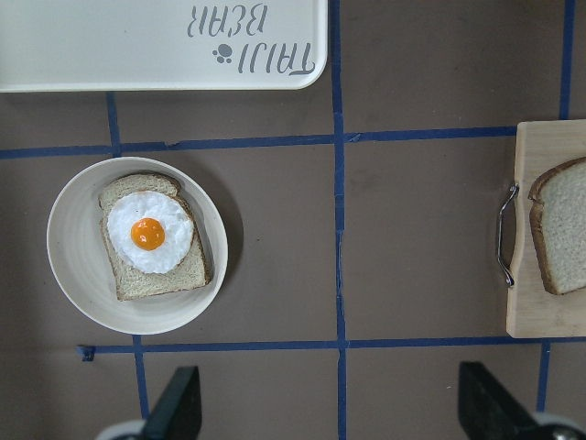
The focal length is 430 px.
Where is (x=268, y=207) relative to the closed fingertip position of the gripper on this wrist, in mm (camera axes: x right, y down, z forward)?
(-41, -71, 313)

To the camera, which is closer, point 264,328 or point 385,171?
point 385,171

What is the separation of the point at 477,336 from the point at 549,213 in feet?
0.528

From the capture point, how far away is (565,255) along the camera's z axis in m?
0.449

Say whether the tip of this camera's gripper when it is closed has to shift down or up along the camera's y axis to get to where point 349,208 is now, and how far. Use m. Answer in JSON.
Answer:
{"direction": "up", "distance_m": 0.070}

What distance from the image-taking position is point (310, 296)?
491 millimetres

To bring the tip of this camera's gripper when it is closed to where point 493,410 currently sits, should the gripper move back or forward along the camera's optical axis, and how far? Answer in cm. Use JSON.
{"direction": "back", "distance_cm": 4.1}

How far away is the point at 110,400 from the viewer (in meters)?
0.524

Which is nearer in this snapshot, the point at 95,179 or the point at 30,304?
the point at 95,179

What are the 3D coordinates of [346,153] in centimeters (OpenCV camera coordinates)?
(5.6, -7.2, 46.0)

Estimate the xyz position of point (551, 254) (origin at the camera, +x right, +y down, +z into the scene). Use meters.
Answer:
(0.270, 0.036, 0.447)

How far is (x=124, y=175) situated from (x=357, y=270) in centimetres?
27.8

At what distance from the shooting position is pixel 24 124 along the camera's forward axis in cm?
46.5

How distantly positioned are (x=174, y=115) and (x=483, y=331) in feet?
1.392

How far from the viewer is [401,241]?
1.561ft

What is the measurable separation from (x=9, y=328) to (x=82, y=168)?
221mm

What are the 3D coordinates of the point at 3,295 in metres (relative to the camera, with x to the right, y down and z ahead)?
(-0.346, 0.090, 0.503)

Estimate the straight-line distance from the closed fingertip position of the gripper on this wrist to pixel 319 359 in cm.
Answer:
36.2

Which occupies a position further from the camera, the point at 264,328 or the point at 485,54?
the point at 264,328

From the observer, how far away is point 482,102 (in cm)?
44.6

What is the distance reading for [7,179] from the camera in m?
0.477

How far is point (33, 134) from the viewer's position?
0.467 m

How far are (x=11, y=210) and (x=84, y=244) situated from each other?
0.094 meters

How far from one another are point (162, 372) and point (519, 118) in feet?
1.628

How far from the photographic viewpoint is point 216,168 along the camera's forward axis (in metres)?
0.467
